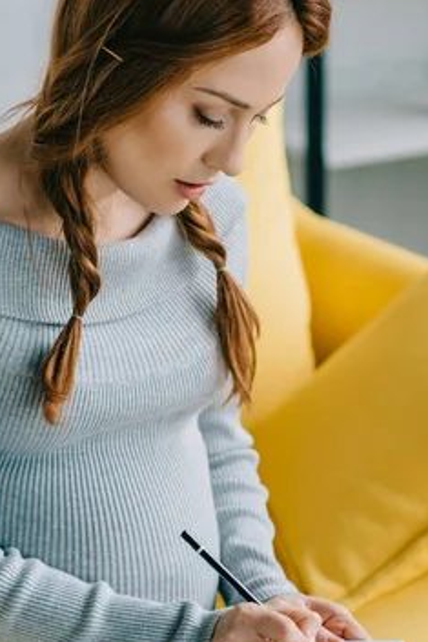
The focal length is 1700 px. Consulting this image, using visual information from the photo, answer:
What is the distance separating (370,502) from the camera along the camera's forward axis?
185 centimetres

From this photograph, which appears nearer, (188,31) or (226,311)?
(188,31)

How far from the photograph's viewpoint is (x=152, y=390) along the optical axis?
1447 millimetres

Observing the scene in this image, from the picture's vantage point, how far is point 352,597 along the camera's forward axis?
1803mm

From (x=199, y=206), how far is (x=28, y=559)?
371 millimetres

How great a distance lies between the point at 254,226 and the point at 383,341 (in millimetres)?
231

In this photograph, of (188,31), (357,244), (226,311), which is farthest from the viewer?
(357,244)

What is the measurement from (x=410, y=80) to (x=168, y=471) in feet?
6.93

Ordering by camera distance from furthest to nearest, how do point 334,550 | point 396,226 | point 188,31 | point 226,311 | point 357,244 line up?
point 396,226, point 357,244, point 334,550, point 226,311, point 188,31

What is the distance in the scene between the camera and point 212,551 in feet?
5.05

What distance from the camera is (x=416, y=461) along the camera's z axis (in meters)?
1.86

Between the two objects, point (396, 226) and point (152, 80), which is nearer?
point (152, 80)

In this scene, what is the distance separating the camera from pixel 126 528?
144cm

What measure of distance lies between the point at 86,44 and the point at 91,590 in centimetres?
43

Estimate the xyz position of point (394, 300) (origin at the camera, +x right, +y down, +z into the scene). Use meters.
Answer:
(0.21, -0.02, 2.01)

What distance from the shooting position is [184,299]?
1515 mm

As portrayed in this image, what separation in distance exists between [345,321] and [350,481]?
35 cm

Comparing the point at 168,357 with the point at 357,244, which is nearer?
the point at 168,357

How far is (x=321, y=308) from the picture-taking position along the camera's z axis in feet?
7.23

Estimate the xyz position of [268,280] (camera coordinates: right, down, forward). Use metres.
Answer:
(0.07, -0.05, 2.06)

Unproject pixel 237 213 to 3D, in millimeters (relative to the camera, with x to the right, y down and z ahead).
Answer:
(23, -103, 1627)

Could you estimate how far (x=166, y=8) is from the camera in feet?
4.18

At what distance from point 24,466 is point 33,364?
9cm
